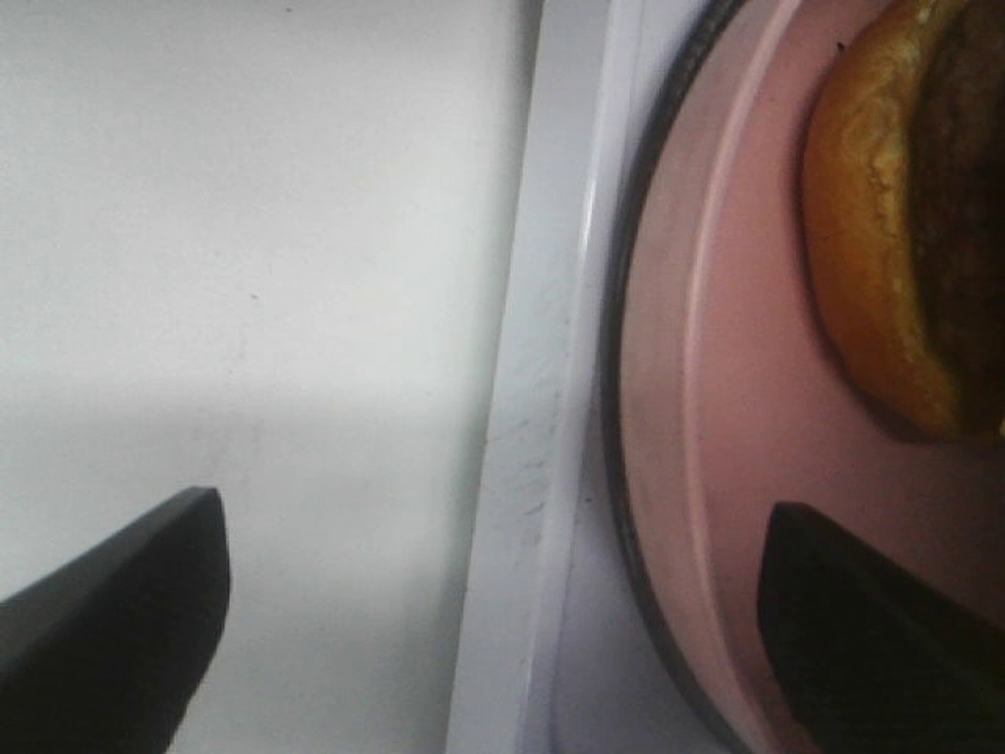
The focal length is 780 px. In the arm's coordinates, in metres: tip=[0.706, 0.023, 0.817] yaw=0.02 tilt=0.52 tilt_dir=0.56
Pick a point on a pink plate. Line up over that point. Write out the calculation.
Pink plate: pixel (724, 393)
Where the gripper would land: (362, 453)
Error right in the image ~ 0.064 m
Error up in the image ~ 0.017 m
Image right, in the arm's axes = (cos(yaw), sin(yaw)) = (cos(0.02), sin(0.02)) = (1.000, 0.020)
Image up, in the arm's axes = (-sin(yaw), cos(yaw)) = (-0.020, 1.000)
Move = error right * image right + error up * image up = 0.064 * (1.000, 0.020) + 0.017 * (-0.020, 1.000) = (0.064, 0.018) m
New position = tip + move = (0.706, 0.023) + (0.064, 0.018) = (0.770, 0.041) m
Length of the move = sqrt(0.064**2 + 0.018**2) = 0.066 m
Lined up already (within 0.02 m)? 0.066 >= 0.02, so no
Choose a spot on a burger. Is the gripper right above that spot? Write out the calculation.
Burger: pixel (903, 236)
Where the gripper would land: (362, 453)
Error right in the image ~ 0.083 m
Error up in the image ~ 0.050 m
Image right, in the arm's axes = (cos(yaw), sin(yaw)) = (cos(0.02), sin(0.02)) = (1.000, 0.020)
Image up, in the arm's axes = (-sin(yaw), cos(yaw)) = (-0.020, 1.000)
Move = error right * image right + error up * image up = 0.083 * (1.000, 0.020) + 0.050 * (-0.020, 1.000) = (0.082, 0.052) m
New position = tip + move = (0.706, 0.023) + (0.082, 0.052) = (0.788, 0.075) m
Length of the move = sqrt(0.082**2 + 0.052**2) = 0.097 m
Lined up (within 0.02 m)? 0.097 >= 0.02, so no
